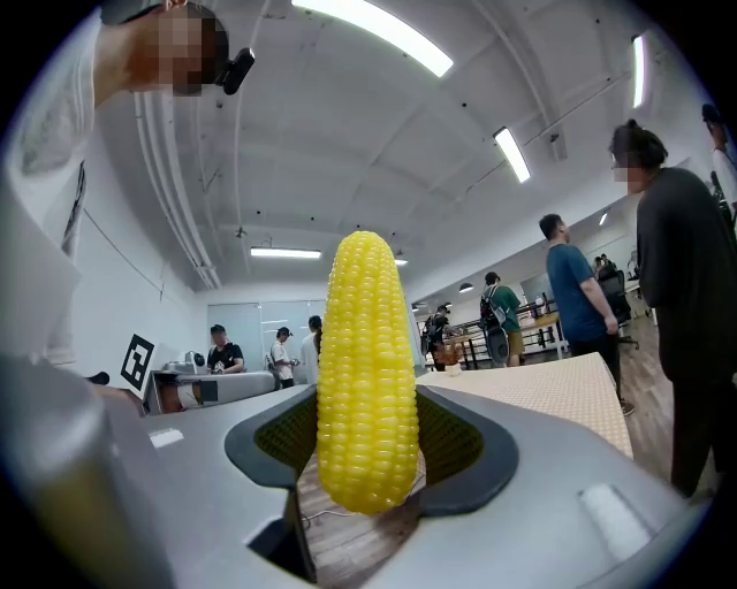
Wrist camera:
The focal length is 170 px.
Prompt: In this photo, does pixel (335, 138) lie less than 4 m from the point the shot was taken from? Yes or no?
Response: yes

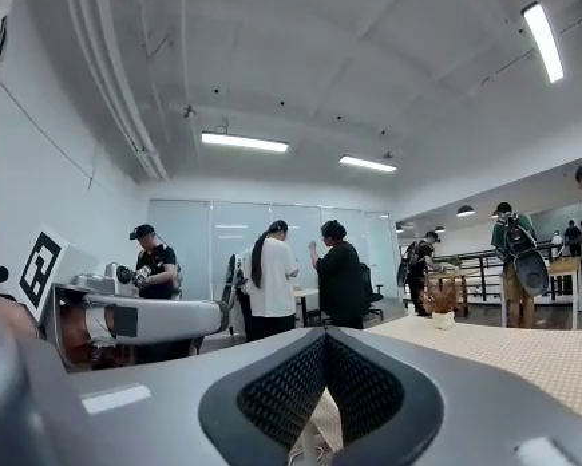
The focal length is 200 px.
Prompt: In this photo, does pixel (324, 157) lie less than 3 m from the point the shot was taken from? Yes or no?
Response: no

